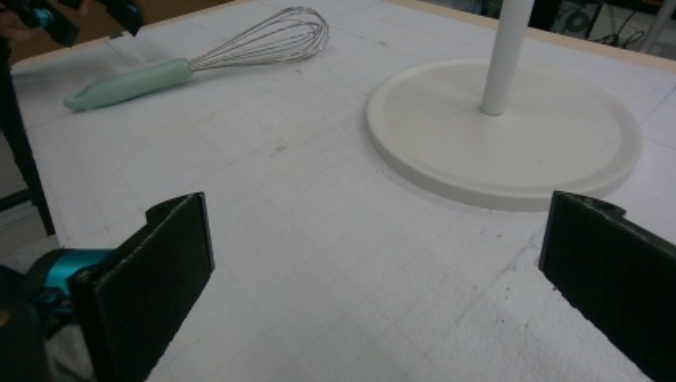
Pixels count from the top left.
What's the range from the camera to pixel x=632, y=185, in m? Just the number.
0.228
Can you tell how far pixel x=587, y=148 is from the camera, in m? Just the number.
0.242
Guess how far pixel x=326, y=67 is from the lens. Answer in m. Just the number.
0.392
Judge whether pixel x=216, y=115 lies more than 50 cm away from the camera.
no
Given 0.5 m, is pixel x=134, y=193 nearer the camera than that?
yes
